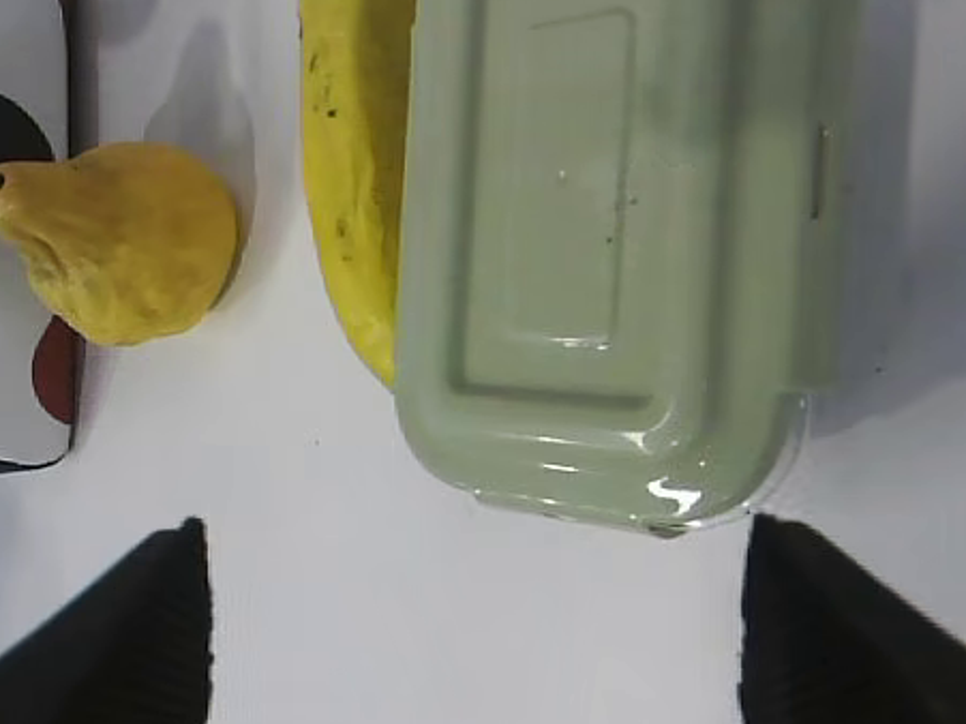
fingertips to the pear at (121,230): 26.4 cm
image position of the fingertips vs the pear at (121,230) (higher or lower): lower
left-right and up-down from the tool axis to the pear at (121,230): 11.0 cm left, then 2.8 cm down
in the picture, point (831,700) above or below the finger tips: below
